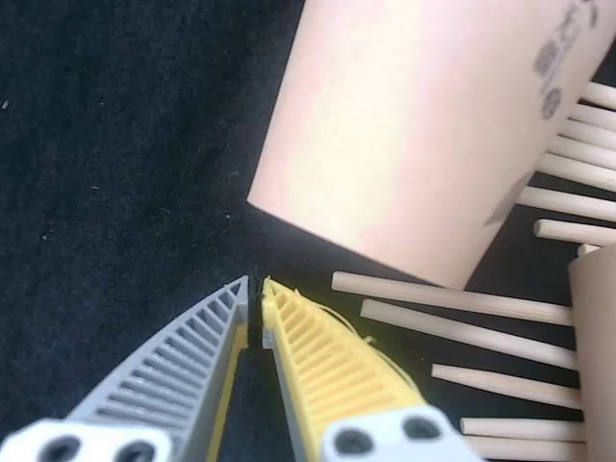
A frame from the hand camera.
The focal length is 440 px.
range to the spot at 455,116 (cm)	7.9
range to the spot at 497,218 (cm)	9.0
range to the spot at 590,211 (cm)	13.1
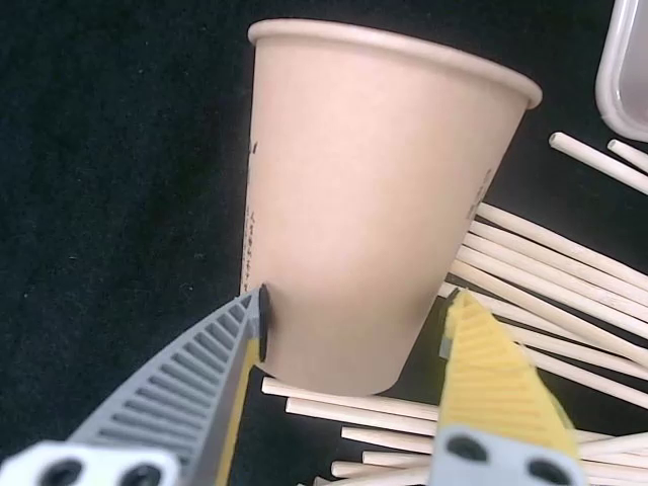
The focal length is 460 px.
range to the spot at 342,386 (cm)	13.3
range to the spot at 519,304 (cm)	17.2
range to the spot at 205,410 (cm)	8.6
